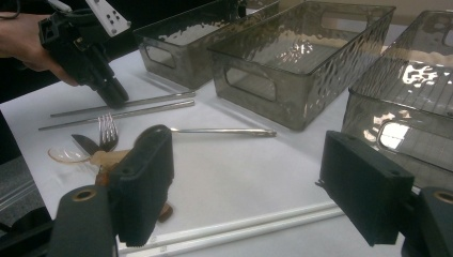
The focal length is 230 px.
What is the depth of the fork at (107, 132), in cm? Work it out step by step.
Real span ≈ 2.5 cm
Opposite edges: (100, 133), (117, 132)
Span in pixels = sqrt((117 - 100)^2 + (133 - 132)^2) = 17 px
Depth = focal length * real span / span in pixels = 230 * 2.5 / 17 = 33.8 cm
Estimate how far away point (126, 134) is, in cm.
31.8
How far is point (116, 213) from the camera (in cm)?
6.2
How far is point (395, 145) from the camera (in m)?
0.240
